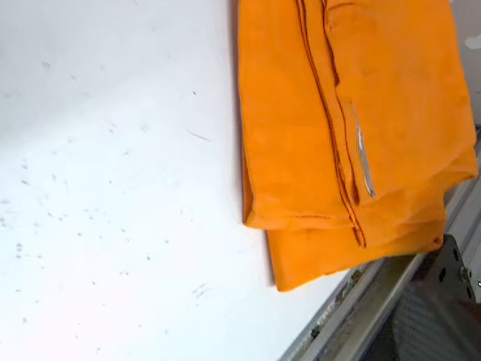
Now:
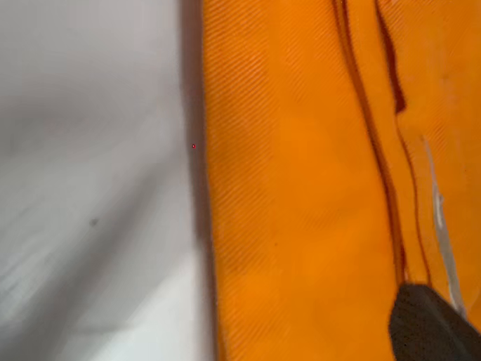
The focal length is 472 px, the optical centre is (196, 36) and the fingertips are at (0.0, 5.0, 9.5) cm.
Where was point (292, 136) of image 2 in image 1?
[277, 79]
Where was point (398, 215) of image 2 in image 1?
[335, 135]
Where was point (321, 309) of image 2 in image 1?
[292, 160]
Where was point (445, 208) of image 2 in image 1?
[364, 140]
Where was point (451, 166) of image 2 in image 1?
[369, 121]
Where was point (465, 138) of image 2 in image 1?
[378, 109]
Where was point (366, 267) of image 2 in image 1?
[317, 155]
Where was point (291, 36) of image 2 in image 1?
[278, 36]
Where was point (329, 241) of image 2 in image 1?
[297, 135]
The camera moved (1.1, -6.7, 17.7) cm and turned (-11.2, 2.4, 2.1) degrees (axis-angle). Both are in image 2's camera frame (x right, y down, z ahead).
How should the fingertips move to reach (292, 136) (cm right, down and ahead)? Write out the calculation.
In image 1: (277, 79)
Lens distortion: small
Without the rotation = (277, 79) rotated by (11.2, -2.4, -2.1) degrees = (257, -16)
Shift in y = -16 - 136 = -152 px
Pixels from centre = -16 - 36 = -52 px
Depth = (focal length * move down - pixels from centre * move ahead) / shift = (472 * (-6.7) - (-52) * 17.7) / (-152) = (-3162.4 - (-920.4)) / (-152) = -2242 / (-152) = 14.8 cm
Right of the camera ≈ 3.0 cm
Down from the camera ≈ 2.9 cm
Offset = (right, down, depth) - fingertips = (3.0, 2.9, 14.8) - (0.0, 5.0, 9.5) = (3.0, -2.1, 5.3) cm
Between the fingers? no
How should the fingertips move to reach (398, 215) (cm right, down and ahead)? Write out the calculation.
In image 1: (335, 135)
Lens distortion: small
Without the rotation = (335, 135) rotated by (11.2, -2.4, -2.1) degrees = (313, 36)
Shift in y = 36 - 215 = -179 px
Pixels from centre = 36 - 36 = 0 px
Depth = (focal length * move down - pixels from centre * move ahead) / shift = (472 * (-6.7) - 0 * 17.7) / (-179) = (-3162.4 - 0) / (-179) = -3162.4 / (-179) = 17.7 cm
Right of the camera ≈ 7.6 cm
Down from the camera ≈ 6.3 cm
Offset = (right, down, depth) - fingertips = (7.6, 6.3, 17.7) - (0.0, 5.0, 9.5) = (7.6, 1.3, 8.2) cm
Between the fingers? no
